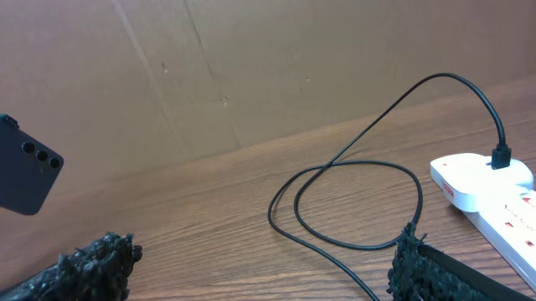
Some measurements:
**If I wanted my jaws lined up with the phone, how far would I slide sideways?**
260 millimetres to the left

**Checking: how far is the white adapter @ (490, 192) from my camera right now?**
About 259 millimetres

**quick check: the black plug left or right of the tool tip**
Right

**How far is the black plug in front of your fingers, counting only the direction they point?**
About 163 millimetres

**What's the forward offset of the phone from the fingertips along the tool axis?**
About 190 millimetres

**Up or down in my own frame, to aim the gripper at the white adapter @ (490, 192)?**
Down

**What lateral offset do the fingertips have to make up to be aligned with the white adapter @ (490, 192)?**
216 millimetres to the right

